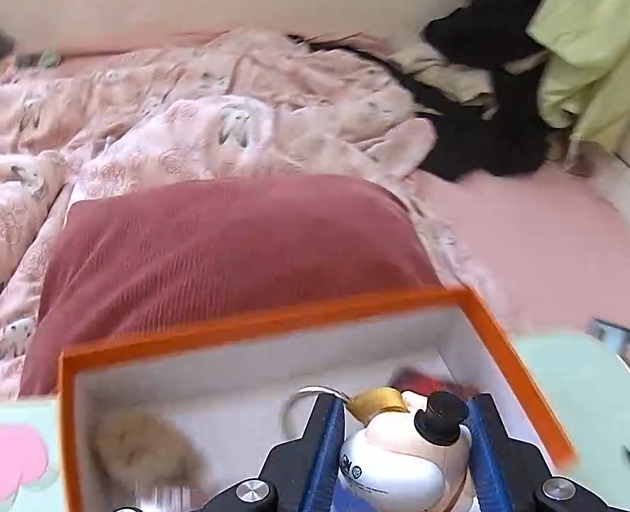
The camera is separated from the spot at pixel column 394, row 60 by 1082 millimeters.
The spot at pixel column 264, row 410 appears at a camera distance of 229 millimeters.
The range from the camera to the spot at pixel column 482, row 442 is 89 millimeters.
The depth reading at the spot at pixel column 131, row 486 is 168 millimeters.
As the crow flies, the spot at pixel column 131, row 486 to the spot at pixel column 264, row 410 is 87 millimeters.
